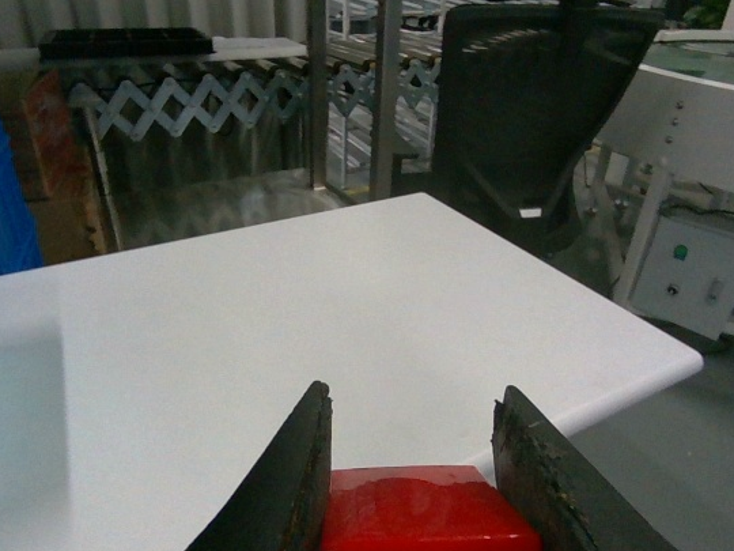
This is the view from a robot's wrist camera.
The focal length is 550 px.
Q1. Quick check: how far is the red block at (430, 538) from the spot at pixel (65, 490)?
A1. about 15.8 inches

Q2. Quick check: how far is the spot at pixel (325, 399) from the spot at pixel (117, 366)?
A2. about 19.0 inches

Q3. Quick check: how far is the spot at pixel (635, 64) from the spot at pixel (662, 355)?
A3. about 33.0 inches

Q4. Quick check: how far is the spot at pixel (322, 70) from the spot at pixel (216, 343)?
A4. about 43.2 inches

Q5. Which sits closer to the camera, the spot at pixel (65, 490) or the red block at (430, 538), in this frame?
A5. the red block at (430, 538)

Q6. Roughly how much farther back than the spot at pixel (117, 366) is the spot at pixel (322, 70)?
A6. about 37.4 inches

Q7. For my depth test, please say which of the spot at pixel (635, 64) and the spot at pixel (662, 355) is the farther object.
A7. the spot at pixel (635, 64)

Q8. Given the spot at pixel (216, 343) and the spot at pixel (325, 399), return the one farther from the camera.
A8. the spot at pixel (216, 343)

